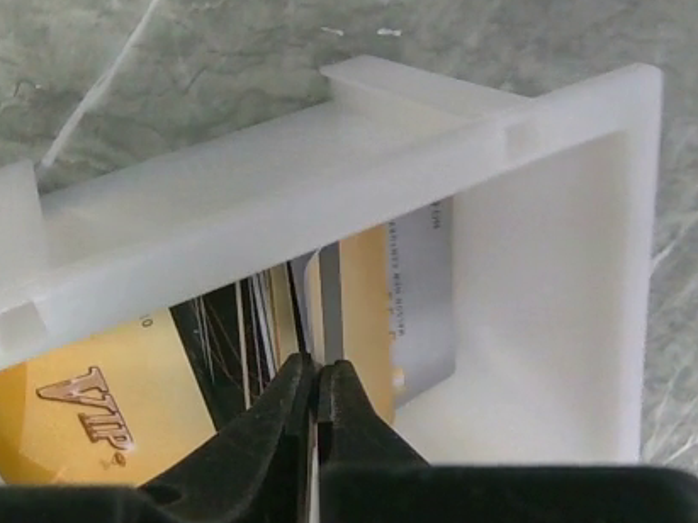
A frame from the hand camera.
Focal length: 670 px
I want to know how far point x=0, y=11 is from point x=690, y=384. Use cm.
33 cm

Work out how far point x=422, y=333 is from the camera's viewpoint. Use cm.
22 cm

What's the range from the camera to point x=469, y=51? Use cm.
20 cm

